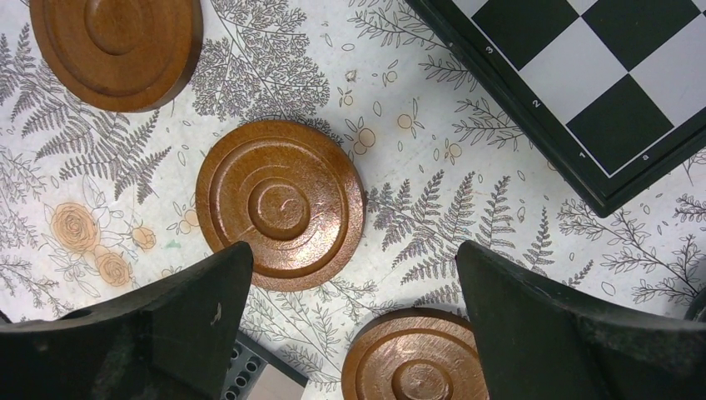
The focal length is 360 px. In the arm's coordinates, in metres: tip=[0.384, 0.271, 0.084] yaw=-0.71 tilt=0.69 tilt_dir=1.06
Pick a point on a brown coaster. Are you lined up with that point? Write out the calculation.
Brown coaster: at (278, 185)
Spot straight below the gripper: (376, 209)
Error right in the picture ≈ -0.061 m
Error up in the picture ≈ 0.015 m
Picture right, in the arm's axes = (cos(yaw), sin(yaw)) = (cos(-0.71), sin(-0.71)) = (0.758, -0.652)
Picture up, in the arm's axes = (-sin(yaw), cos(yaw)) = (0.652, 0.758)
Move = error right × picture right + error up × picture up = -0.061 × (0.758, -0.652) + 0.015 × (0.652, 0.758) = (-0.036, 0.051) m
Target = tip + move = (0.384, 0.271) + (-0.036, 0.051) = (0.348, 0.322) m
Distance to move = √((-0.036)² + 0.051²) = 0.062 m
Lined up (within 0.02 m)? 0.062 ≥ 0.02, so no
